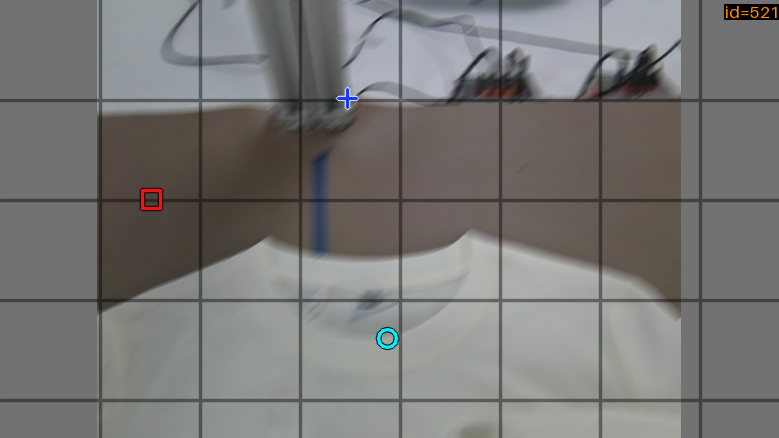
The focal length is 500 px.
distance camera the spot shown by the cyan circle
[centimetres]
I'd say 37.8 centimetres.

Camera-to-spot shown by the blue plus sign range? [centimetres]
Approximately 42.8 centimetres.

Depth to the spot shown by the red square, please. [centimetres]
Roughly 42.5 centimetres.

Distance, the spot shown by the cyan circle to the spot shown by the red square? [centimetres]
22.9 centimetres or so.

